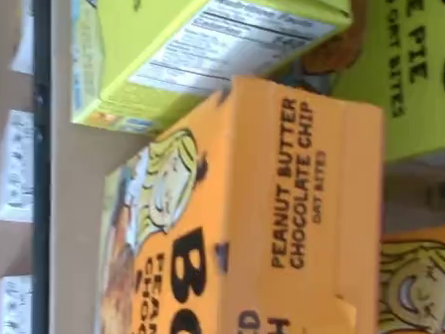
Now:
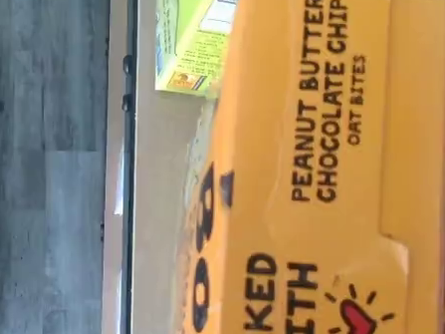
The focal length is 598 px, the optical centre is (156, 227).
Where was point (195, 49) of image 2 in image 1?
[119, 95]
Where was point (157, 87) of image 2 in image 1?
[74, 120]
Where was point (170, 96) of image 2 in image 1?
[86, 129]
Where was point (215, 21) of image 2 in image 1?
[143, 77]
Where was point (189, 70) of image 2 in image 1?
[108, 110]
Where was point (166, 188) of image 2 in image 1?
[83, 217]
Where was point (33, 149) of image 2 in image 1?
out of view
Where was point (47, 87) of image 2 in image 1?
out of view
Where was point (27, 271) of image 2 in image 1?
out of view
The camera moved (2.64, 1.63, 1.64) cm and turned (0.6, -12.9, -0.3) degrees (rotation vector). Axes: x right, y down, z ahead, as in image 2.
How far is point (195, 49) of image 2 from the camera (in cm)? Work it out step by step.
Match in image 1: (119, 95)
Lens distortion: small
With the camera's turn undone = (119, 95) rotated by (-0.6, 12.9, 0.3) degrees = (255, 100)
Disparity in x = 255 - 195 = 60 px
Pixels from centre = 255 - 156 = 99 px
Depth = (focal length * move right - pixels from centre * move ahead) / disparity = (598 * 2.64 - 99 * 1.64) / 60 = (1578.72 - 162.36) / 60 = 1416.36 / 60 = 23.6 cm
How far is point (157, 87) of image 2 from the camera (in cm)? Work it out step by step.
Match in image 1: (74, 120)
Lens distortion: small
With the camera's turn undone = (74, 120) rotated by (-0.6, 12.9, 0.3) degrees = (210, 127)
Disparity in x = 210 - 157 = 53 px
Pixels from centre = 210 - 156 = 54 px
Depth = (focal length * move right - pixels from centre * move ahead) / disparity = (598 * 2.64 - 54 * 1.64) / 53 = (1578.72 - 88.56) / 53 = 1490.16 / 53 = 28.1 cm
